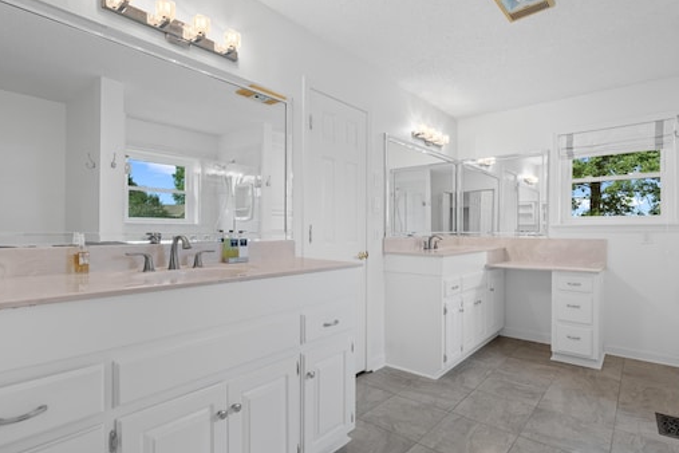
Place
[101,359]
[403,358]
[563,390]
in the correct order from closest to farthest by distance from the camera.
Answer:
1. [101,359]
2. [563,390]
3. [403,358]

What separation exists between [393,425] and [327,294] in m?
0.99

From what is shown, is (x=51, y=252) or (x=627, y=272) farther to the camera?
(x=627, y=272)

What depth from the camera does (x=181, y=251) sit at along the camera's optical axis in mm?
1864

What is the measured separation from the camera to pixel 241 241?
202 centimetres

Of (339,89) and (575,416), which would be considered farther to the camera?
(339,89)

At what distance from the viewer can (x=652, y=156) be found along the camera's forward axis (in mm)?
3074

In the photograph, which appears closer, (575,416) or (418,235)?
(575,416)

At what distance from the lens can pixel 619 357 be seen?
3.09m

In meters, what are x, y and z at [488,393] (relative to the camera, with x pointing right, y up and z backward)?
(1.04, -1.17, -2.43)

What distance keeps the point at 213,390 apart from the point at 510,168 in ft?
11.8

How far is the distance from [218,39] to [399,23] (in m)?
1.14

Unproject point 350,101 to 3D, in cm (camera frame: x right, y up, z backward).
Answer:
(9, 95, -280)

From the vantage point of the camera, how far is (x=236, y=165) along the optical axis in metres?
2.12

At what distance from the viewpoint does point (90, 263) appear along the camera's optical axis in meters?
1.57

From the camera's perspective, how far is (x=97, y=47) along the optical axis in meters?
1.64

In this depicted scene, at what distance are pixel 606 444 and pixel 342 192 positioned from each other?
7.19 ft

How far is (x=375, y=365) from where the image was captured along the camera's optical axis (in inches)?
115

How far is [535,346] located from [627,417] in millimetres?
1401

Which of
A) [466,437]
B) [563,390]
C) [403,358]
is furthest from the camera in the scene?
[403,358]

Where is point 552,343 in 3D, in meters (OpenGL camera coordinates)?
(1.86, -1.02, -2.99)

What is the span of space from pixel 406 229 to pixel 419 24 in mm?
1625

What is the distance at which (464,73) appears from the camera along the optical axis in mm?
3036
